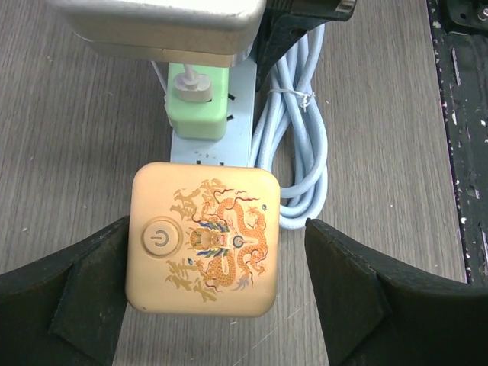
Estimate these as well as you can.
Cropping slivers off the image's lower edge, which object is lost sooner, the orange plug at [203, 238] or the light blue power strip at [242, 99]?
the orange plug
Moving the orange plug at [203, 238] and the light blue power strip at [242, 99] only sideways so that one eclipses the other as seen from the camera, which gets eclipsed, the light blue power strip at [242, 99] or the orange plug at [203, 238]?
the light blue power strip
Would the orange plug at [203, 238] need a longer hook than the light blue power strip at [242, 99] to pull it in to the camera?
no
